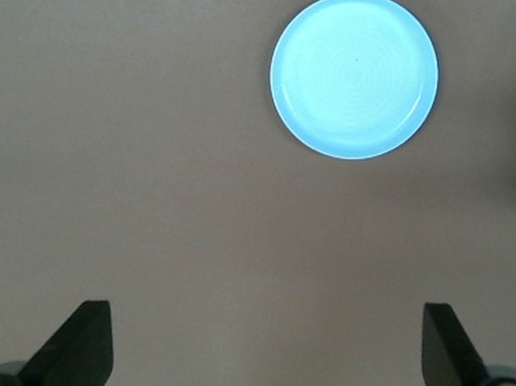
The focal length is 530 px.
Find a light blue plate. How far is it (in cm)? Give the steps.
Location: (354, 63)
Edge pixels: (270, 76), (437, 76)
Apparent size = 437 - 270 = 167 px
Physical size ≈ 18.7 cm
Distance = focal length · physical size / apparent size = 530 · 18.7 / 167 = 59.3 cm
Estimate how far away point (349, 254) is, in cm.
64.5
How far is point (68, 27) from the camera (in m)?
0.61
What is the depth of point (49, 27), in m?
0.62
